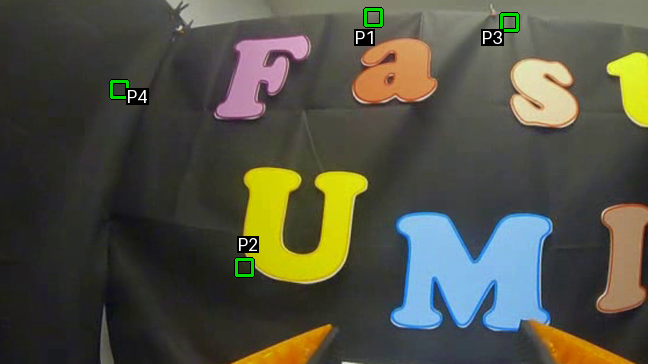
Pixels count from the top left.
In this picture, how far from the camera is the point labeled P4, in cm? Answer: 103.6
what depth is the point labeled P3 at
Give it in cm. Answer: 94.9
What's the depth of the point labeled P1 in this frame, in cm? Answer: 108.9
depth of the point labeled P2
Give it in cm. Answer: 87.8
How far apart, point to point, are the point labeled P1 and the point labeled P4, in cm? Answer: 83.8
